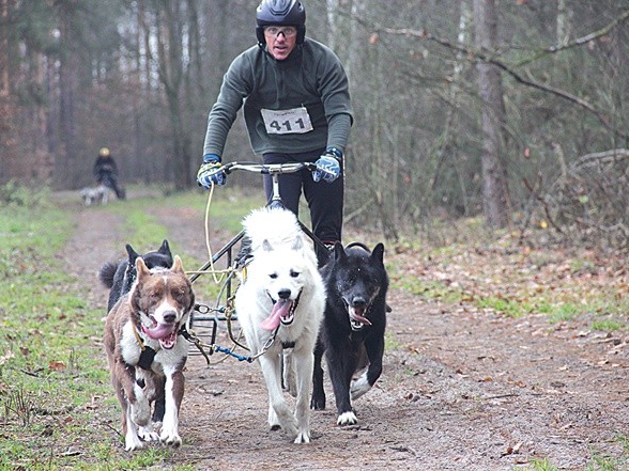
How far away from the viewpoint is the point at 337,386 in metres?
11.1

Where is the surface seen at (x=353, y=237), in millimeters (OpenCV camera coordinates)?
(732, 40, 34782)

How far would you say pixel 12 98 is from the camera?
2263 inches

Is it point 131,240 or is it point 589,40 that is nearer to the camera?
point 589,40

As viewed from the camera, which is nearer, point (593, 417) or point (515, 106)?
point (593, 417)

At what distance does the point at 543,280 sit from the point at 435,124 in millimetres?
12798

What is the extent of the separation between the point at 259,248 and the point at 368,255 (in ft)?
4.68

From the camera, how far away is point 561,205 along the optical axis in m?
27.2

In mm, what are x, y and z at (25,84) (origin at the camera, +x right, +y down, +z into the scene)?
(-10045, -5236, 64426)

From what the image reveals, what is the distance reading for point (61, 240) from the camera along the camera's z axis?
121ft

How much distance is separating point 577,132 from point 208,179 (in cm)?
1999

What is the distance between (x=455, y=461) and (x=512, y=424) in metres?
1.28

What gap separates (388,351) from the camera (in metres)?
15.5

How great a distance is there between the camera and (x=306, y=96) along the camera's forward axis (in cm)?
1248

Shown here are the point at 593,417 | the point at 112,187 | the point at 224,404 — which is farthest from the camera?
the point at 112,187

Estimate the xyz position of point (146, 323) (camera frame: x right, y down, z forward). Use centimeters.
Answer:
(-87, 46, 963)

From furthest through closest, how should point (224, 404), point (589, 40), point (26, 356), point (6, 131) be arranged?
point (6, 131) > point (589, 40) > point (26, 356) > point (224, 404)

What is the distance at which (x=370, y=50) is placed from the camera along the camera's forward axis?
3403cm

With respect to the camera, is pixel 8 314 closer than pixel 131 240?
Yes

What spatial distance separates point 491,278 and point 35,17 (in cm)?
3386

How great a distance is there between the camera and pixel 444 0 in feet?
120

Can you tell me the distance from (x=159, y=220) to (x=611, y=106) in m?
23.1

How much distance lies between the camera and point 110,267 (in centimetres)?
1280
